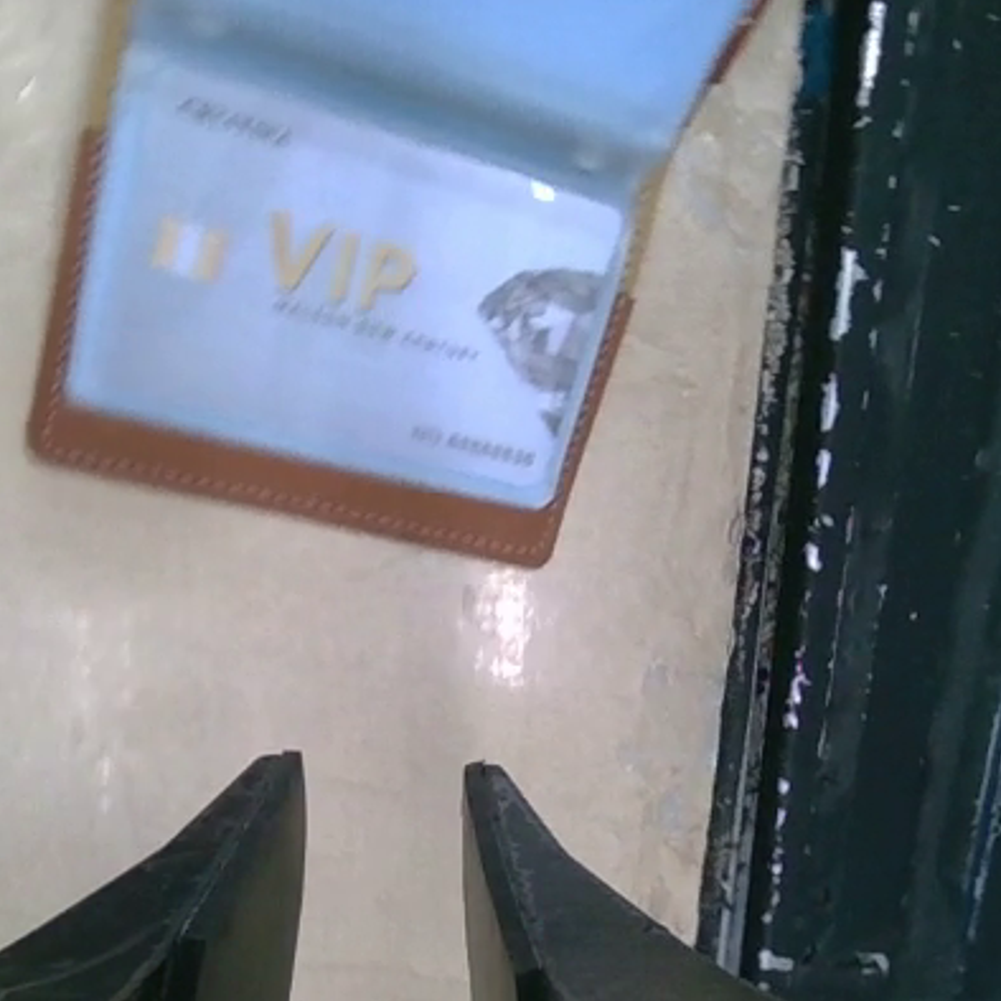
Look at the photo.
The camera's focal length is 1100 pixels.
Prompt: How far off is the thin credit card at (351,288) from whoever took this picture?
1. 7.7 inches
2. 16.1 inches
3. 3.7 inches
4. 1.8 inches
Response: 1.

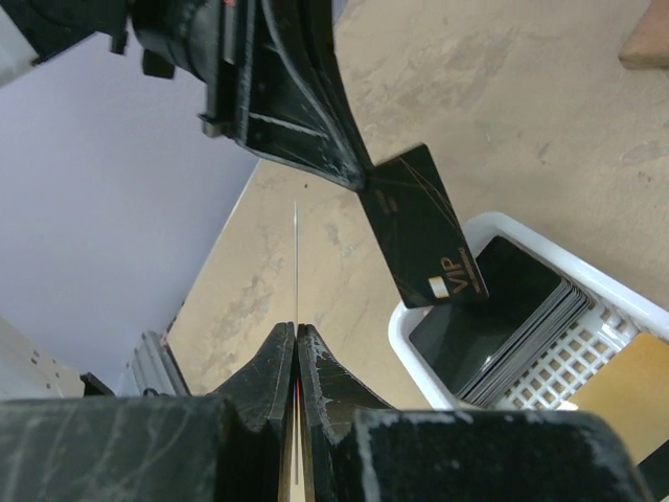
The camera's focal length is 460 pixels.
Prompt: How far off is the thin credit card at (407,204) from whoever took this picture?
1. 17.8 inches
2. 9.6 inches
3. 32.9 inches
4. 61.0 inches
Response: 2.

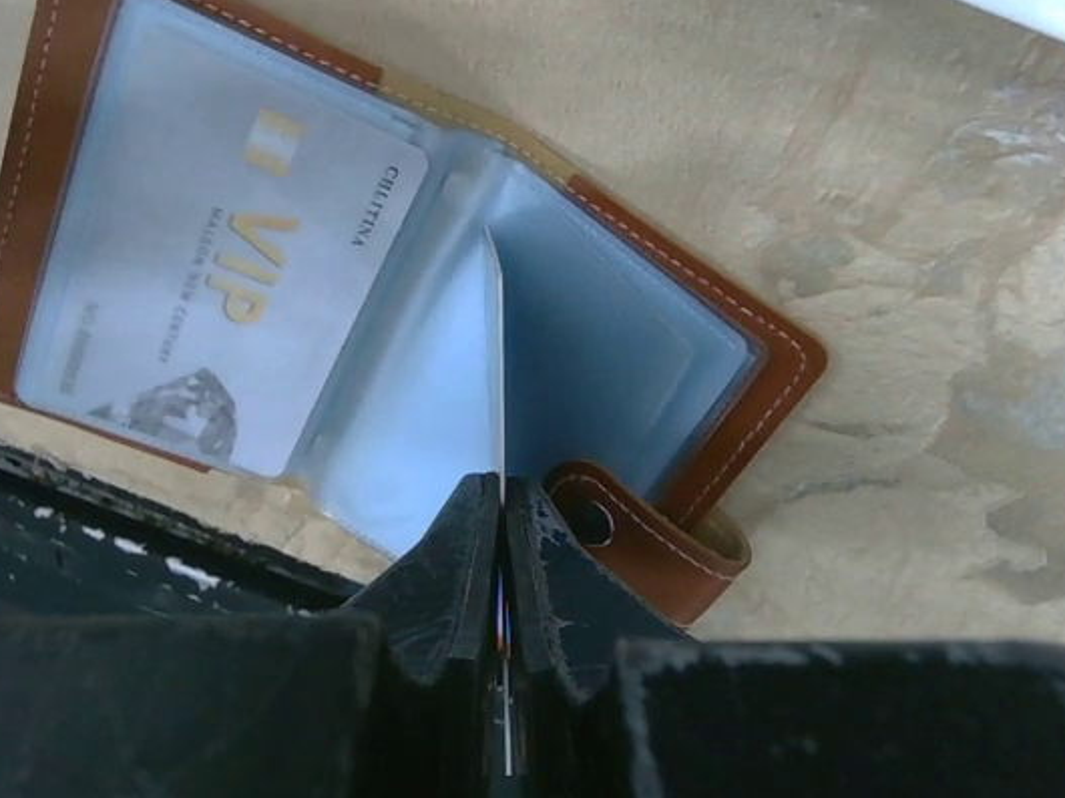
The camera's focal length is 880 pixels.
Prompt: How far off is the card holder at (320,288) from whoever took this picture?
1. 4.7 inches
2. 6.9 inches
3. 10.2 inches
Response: 2.

